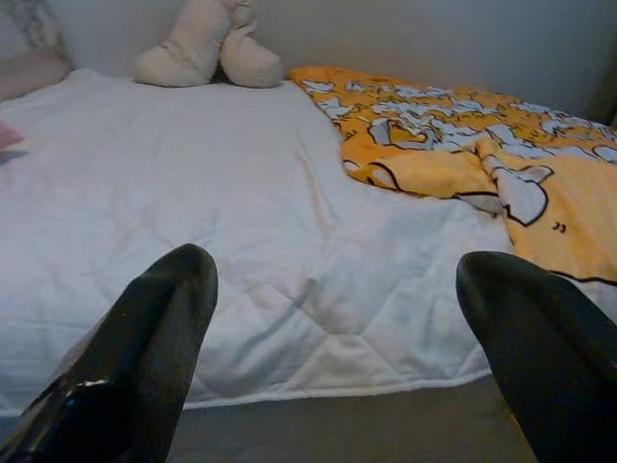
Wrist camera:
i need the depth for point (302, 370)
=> 38.8 centimeters
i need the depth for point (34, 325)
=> 35.7 centimeters
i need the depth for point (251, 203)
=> 54.2 centimeters
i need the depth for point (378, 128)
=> 80.3 centimeters
